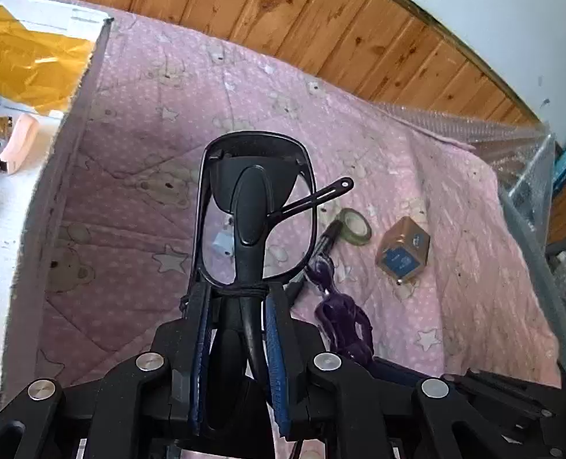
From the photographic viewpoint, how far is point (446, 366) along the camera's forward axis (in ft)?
1.187

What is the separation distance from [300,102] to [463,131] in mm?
472

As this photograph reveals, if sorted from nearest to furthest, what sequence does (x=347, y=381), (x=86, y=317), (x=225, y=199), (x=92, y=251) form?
(x=347, y=381), (x=225, y=199), (x=86, y=317), (x=92, y=251)

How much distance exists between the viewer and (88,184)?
266 millimetres

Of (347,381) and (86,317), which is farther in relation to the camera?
(86,317)

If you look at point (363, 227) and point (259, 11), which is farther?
point (259, 11)

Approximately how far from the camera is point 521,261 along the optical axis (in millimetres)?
667

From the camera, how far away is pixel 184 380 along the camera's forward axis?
0.073 m

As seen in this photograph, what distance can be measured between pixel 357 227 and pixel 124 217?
0.847 ft

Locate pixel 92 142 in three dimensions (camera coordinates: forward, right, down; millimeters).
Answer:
(292, -177, -80)

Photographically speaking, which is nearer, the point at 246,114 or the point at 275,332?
the point at 275,332

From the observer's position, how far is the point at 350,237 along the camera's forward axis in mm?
396

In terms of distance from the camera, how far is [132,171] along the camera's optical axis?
11.78 inches

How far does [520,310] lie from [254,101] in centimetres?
59.6

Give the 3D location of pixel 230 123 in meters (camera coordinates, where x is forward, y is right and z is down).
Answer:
(0.413, -0.062, -0.127)

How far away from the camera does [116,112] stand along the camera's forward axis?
0.329 metres

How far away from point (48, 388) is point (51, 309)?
0.170 m

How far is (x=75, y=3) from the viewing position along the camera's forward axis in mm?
411

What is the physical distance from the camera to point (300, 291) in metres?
0.321

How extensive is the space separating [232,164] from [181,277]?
0.493 ft

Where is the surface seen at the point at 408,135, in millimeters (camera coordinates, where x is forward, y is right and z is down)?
(690, 264, -188)

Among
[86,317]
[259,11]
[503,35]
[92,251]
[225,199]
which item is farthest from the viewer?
[503,35]

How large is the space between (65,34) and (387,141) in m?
0.548
